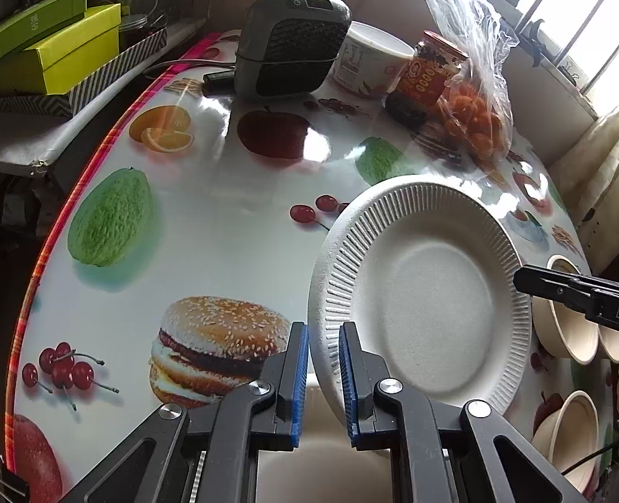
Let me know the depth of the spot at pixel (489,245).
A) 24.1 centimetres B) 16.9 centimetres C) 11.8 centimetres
B

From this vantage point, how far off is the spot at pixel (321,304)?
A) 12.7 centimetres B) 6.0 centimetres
A

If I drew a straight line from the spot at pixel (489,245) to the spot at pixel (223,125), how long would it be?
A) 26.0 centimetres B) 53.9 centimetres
A

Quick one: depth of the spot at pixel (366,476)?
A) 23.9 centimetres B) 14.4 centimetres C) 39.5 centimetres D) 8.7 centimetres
B

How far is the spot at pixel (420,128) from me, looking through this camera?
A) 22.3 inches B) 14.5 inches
B

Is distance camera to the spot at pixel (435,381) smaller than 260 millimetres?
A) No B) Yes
B

